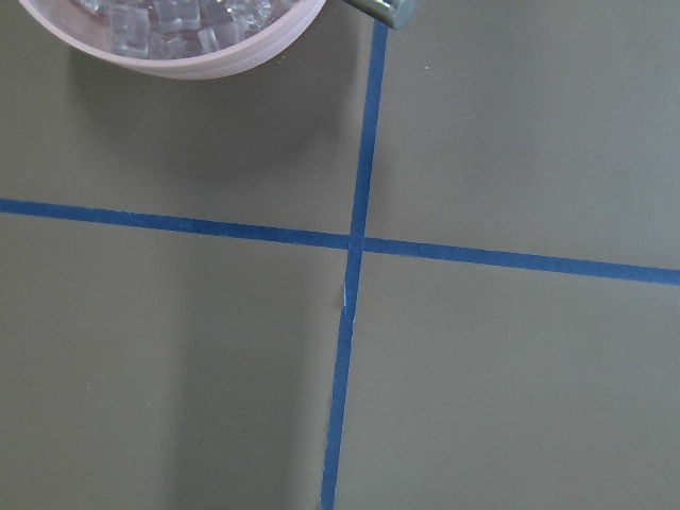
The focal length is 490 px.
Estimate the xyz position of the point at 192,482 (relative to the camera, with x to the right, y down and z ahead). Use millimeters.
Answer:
(-105, 163, 348)

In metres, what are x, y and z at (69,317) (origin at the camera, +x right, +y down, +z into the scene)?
(-0.194, 0.046, 0.351)

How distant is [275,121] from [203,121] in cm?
5.1

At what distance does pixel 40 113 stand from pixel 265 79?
16.5 cm

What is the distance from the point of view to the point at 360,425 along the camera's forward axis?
1.121 ft

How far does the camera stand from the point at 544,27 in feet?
1.099

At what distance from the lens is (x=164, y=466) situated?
1.144ft

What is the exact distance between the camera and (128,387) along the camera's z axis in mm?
349

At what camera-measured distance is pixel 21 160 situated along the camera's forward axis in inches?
13.88

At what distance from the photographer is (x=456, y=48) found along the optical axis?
338 mm

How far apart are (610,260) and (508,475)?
0.535 ft

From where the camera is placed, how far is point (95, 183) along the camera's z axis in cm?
35.0

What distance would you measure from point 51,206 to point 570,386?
15.20 inches

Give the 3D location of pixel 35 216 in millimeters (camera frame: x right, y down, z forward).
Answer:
(-220, -27, 352)

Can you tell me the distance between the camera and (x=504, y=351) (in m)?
0.337

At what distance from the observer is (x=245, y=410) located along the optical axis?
13.60 inches

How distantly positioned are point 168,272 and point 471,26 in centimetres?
27.2

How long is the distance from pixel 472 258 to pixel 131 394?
259 millimetres
